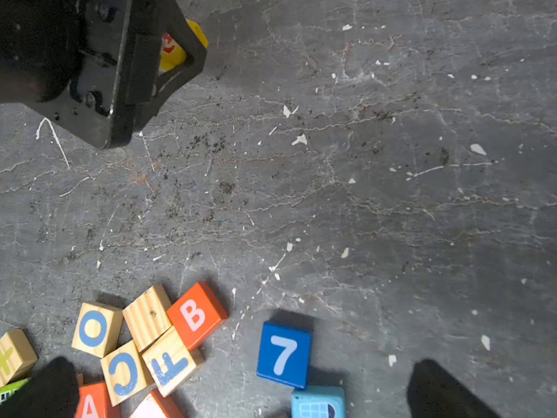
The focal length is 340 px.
Q: If a cloth is pulled across the picture starting from the right edge, which gets covered first: the plain wooden block located at (145, 314) or the blue cube located at (318, 403)?
A: the blue cube
Q: With y pointing up, when moving the mouse from the blue cube located at (318, 403) to the plain wooden block located at (145, 314), is the vertical offset positive or negative?
A: positive
Q: If this picture were rotated 180 degrees, would the blue cube located at (318, 403) end up to the left or right of the plain wooden block located at (145, 314)?
A: left
Q: If you index the photo as a matrix with rows counted from the top, does the plain wooden block located at (145, 314) sit in a later row than the blue cube located at (318, 403)?
A: no
